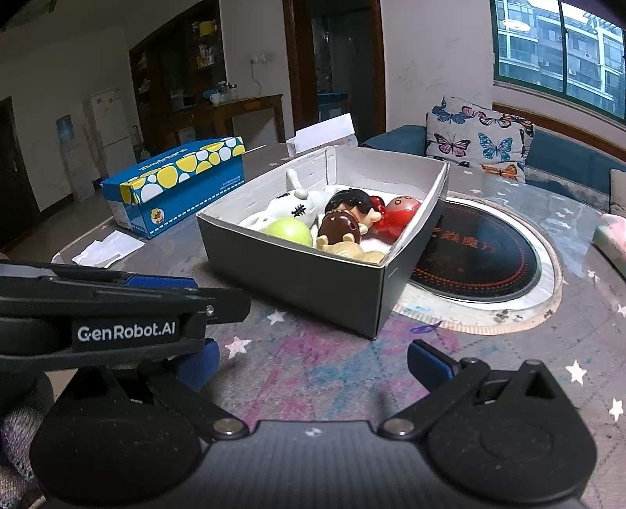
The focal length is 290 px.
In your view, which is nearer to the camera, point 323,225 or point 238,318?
point 238,318

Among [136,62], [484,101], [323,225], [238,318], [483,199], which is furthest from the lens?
[136,62]

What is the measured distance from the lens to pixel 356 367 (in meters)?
0.203

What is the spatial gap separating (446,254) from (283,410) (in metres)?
0.250

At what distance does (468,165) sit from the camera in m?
1.336

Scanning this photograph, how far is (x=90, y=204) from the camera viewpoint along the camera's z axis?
2974 mm

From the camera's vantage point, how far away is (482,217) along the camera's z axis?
1.266 feet

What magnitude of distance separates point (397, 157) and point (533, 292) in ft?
0.889

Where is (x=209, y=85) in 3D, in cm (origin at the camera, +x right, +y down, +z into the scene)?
(-124.6, -224.0, 283.8)

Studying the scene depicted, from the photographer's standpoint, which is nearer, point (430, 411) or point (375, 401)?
point (430, 411)

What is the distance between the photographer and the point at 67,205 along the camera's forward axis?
3.122 m

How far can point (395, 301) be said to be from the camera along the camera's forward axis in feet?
0.798

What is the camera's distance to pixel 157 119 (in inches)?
132.89

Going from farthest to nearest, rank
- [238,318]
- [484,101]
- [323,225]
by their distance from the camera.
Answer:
[484,101]
[323,225]
[238,318]

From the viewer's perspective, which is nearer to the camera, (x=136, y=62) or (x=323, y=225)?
(x=323, y=225)

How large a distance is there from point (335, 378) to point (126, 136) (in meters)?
4.637

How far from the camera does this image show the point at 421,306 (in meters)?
0.249

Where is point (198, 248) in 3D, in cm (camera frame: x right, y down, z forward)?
(-14.6, -2.8, 35.3)

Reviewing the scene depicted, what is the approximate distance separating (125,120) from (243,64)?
89.39 inches

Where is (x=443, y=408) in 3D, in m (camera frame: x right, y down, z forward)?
(0.033, 0.035, 0.063)

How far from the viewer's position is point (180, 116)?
7.103ft

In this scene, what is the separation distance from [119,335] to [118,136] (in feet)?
15.083

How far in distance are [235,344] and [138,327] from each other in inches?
6.31
